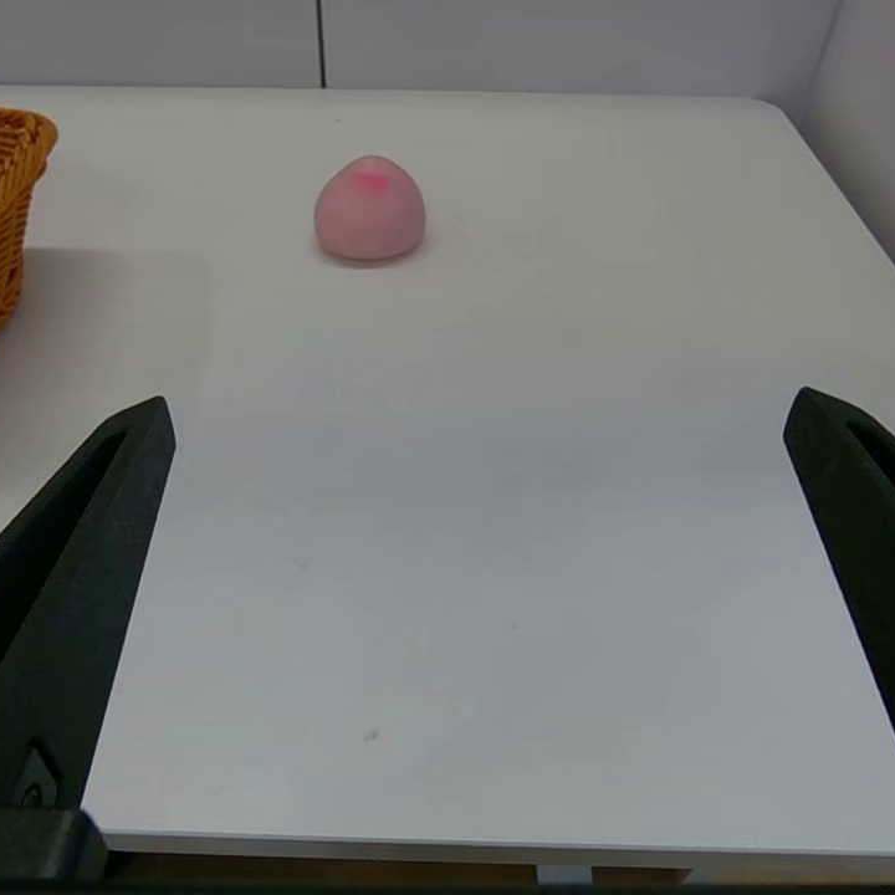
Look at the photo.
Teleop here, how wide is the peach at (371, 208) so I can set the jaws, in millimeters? 63
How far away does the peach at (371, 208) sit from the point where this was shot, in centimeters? 45.2
